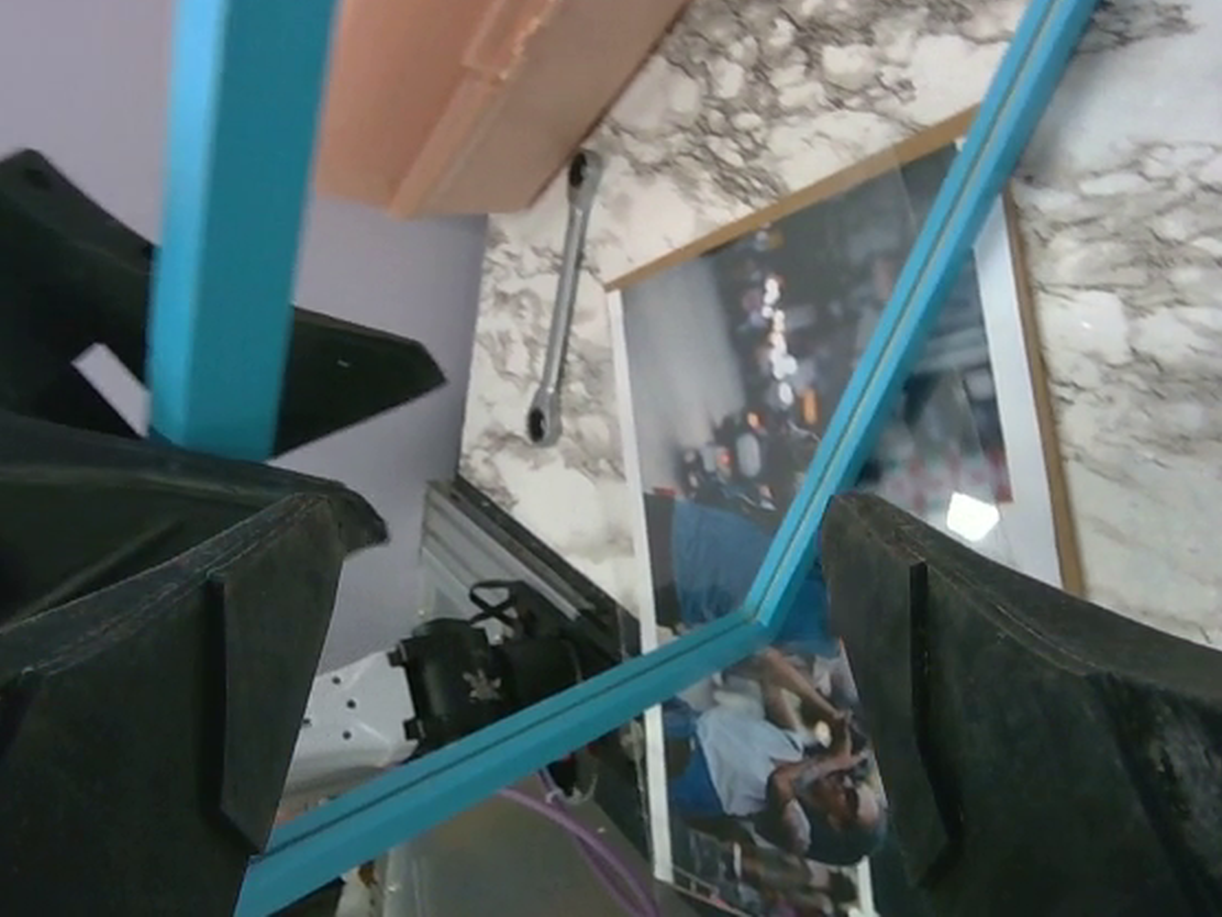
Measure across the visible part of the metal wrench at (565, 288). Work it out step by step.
True span ≈ 23.1 cm
Edge pixels: (541, 445), (587, 150)
Span in the image = sqrt((587 - 541)^2 + (445 - 150)^2) = 299 px
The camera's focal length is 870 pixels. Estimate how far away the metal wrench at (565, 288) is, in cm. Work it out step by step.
Distance from the camera = focal length * true span / span in the image = 870 * 23.1 / 299 = 67.2 cm
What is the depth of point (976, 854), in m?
0.09
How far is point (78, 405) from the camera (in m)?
0.23
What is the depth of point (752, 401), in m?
0.50
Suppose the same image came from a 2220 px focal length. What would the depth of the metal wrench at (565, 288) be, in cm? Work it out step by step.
Distance from the camera = focal length * true span / span in the image = 2220 * 23.1 / 299 = 171.5 cm
